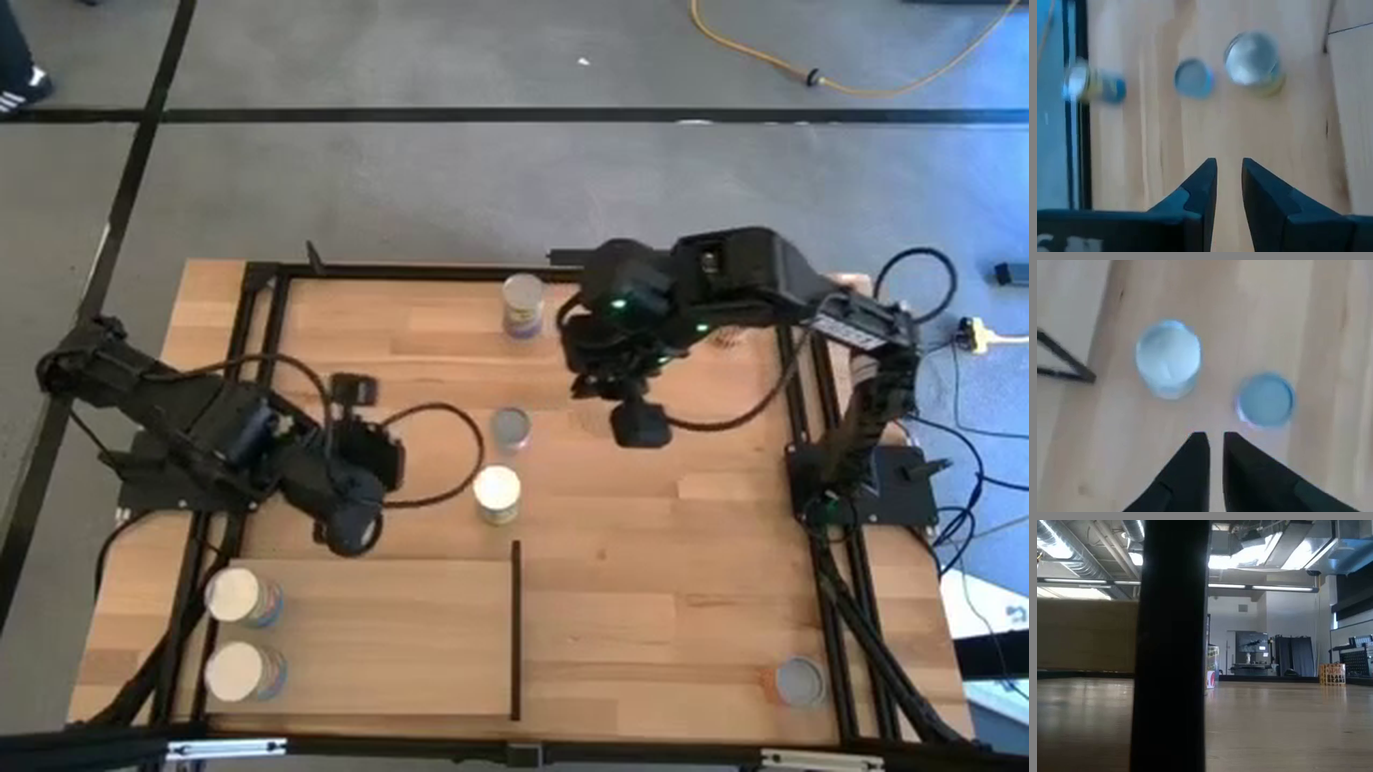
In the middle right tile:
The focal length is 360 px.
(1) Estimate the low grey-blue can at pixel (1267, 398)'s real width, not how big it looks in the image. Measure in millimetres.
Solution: Approx. 66 millimetres
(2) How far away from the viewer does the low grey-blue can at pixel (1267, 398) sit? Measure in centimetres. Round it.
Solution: Approx. 42 centimetres
